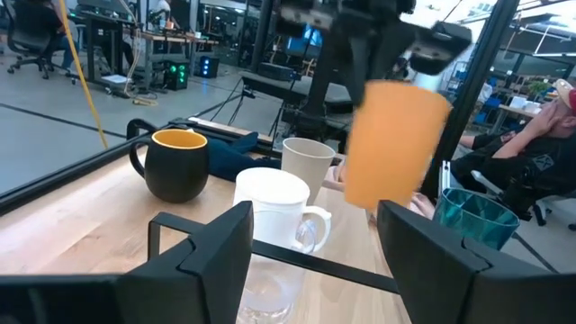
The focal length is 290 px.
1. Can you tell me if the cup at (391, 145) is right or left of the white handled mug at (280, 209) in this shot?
right
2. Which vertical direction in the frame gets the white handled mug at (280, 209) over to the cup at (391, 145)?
up
